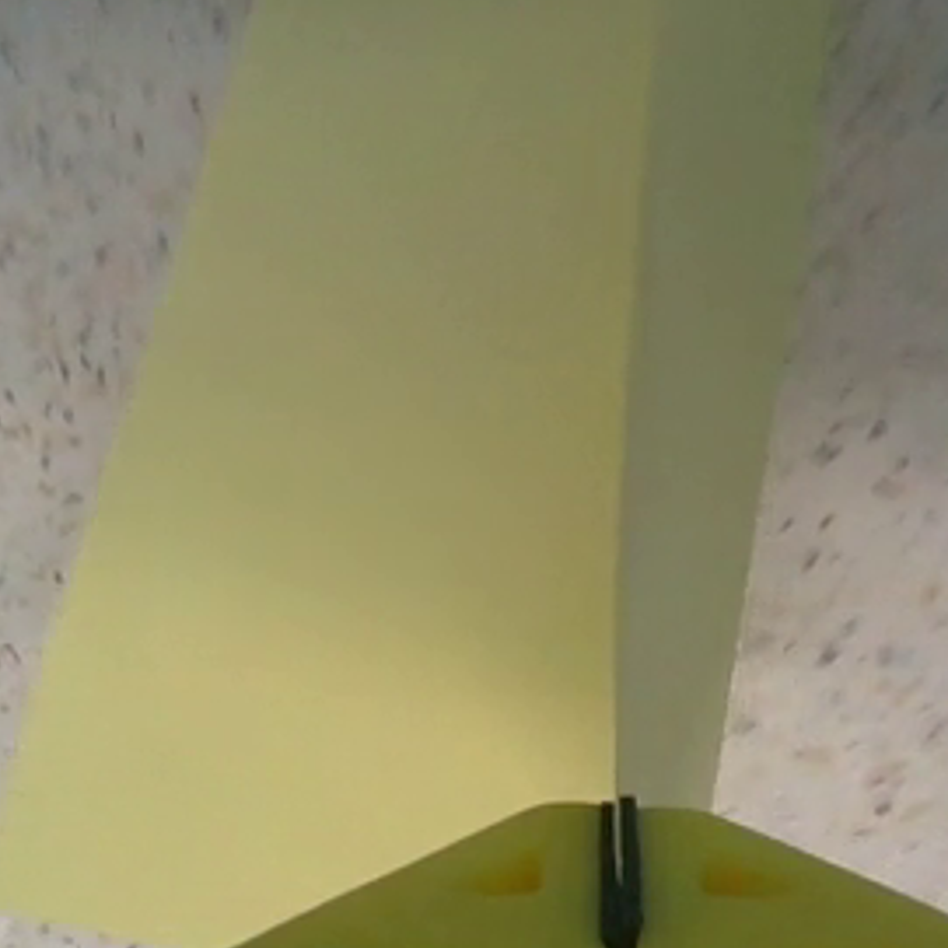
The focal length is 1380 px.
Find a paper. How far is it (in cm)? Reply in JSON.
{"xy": [411, 564], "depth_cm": 23.3}
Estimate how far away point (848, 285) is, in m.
0.242
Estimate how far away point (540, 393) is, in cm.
23.5
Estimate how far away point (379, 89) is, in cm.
24.4
